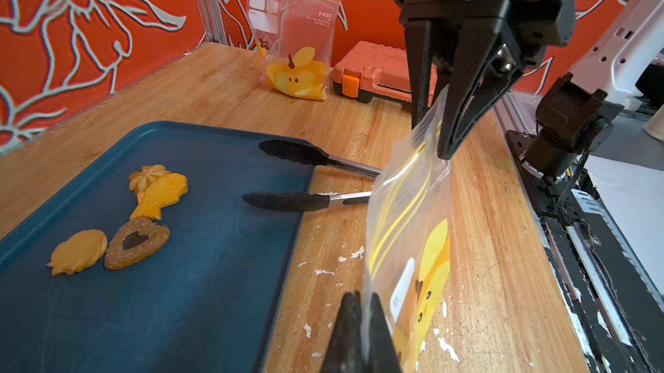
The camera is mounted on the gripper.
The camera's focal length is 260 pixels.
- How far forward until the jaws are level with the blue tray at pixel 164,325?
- 0.073 m.
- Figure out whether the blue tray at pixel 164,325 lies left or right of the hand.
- Left.
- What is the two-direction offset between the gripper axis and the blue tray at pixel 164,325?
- Left 0.172 m, down 0.128 m.
